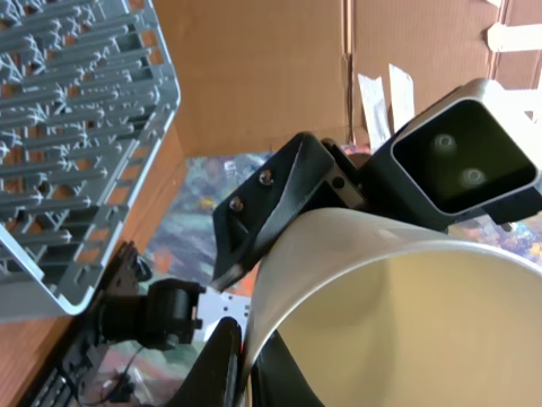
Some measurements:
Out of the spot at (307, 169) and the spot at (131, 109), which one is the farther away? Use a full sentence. Between the spot at (131, 109) and the spot at (307, 169), the one that lies farther from the camera is the spot at (131, 109).
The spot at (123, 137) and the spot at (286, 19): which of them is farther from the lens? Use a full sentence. For the spot at (123, 137) versus the spot at (286, 19), the deeper object is the spot at (286, 19).
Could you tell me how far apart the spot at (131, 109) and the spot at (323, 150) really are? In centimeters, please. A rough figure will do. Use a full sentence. The 3D distance between the spot at (131, 109) and the spot at (323, 150) comes to 53 centimeters.
